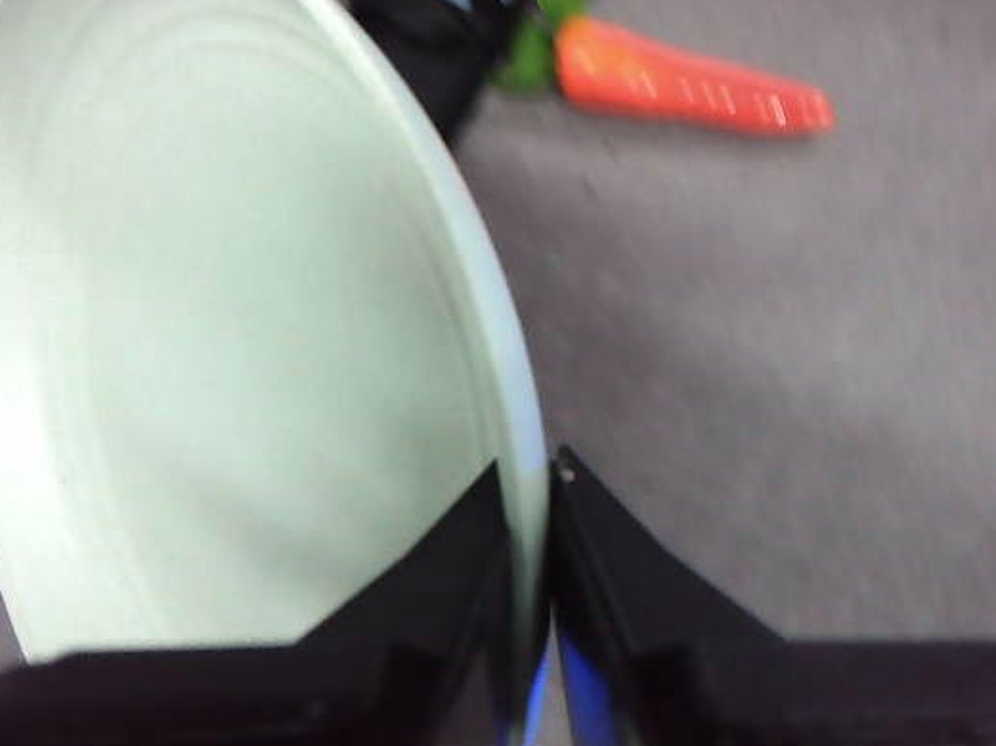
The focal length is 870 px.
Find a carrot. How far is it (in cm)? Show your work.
Position in the image: (618, 71)
Edge pixels: (555, 53), (814, 133)
Span in the image = √((814 − 555)² + (133 − 53)²) = 271 px
Actual span ≈ 13.3 cm
Distance = focal length × actual span ÷ span in the image = 870 × 13.3 ÷ 271 = 42.7 cm
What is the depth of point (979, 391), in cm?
35.3
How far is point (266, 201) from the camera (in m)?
0.17
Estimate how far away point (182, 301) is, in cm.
19.4
